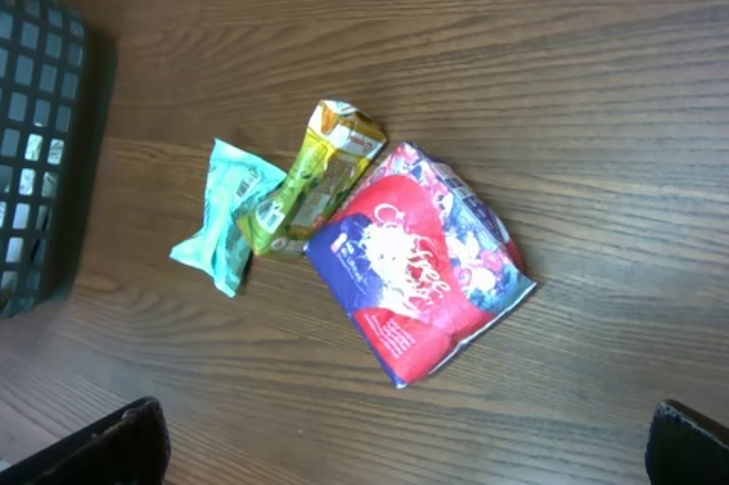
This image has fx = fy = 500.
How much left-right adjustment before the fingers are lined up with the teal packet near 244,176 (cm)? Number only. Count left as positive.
+14.7

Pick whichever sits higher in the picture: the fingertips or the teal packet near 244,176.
the teal packet near 244,176

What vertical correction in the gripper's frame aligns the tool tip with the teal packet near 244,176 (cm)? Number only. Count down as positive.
+5.9

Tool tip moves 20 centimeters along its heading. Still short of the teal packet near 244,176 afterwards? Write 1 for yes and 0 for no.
1

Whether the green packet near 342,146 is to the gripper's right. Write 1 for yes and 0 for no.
0

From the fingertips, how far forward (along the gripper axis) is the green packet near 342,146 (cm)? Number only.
30.3

